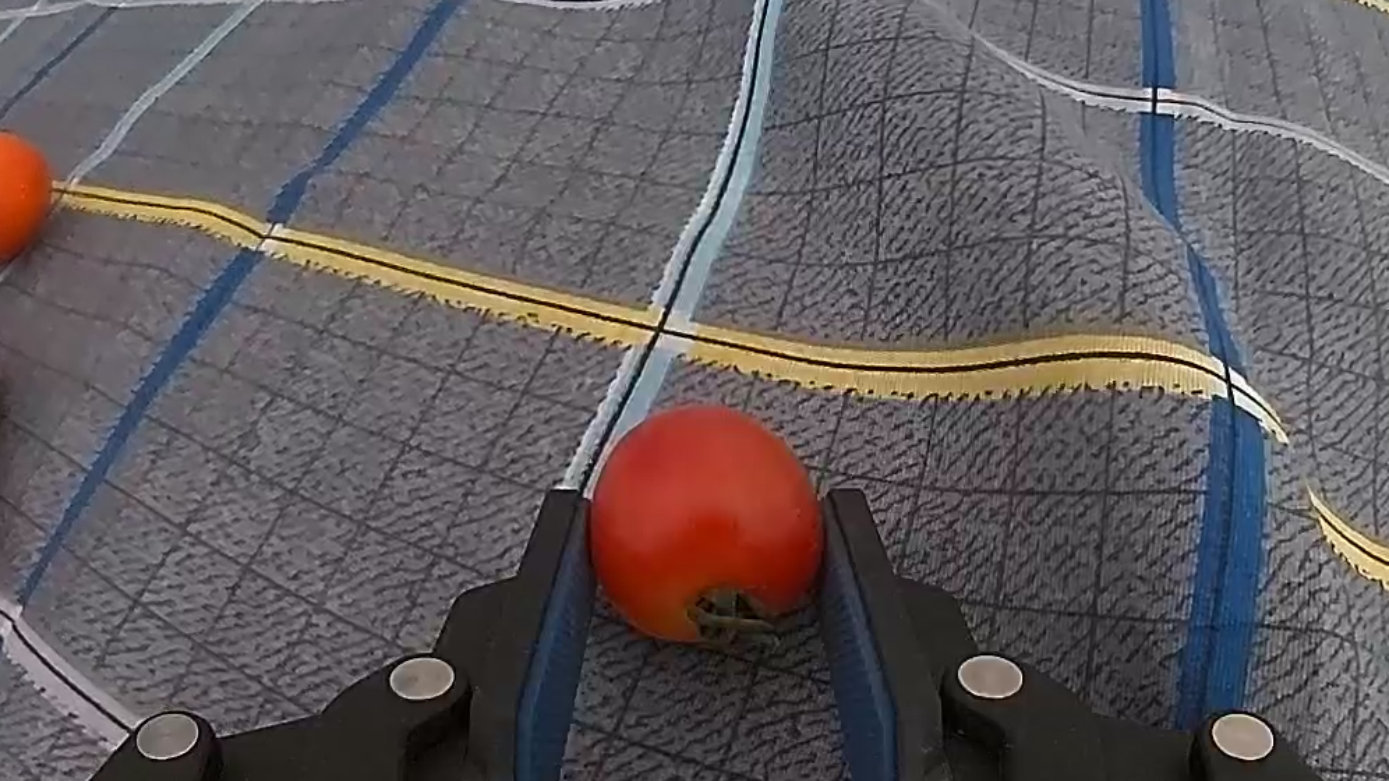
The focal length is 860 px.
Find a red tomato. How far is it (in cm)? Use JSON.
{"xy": [704, 522], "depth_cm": 10.2}
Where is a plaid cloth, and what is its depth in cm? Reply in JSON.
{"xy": [976, 184], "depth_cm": 14.8}
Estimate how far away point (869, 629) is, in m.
0.088
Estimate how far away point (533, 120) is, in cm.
20.5
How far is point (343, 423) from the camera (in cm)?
15.3
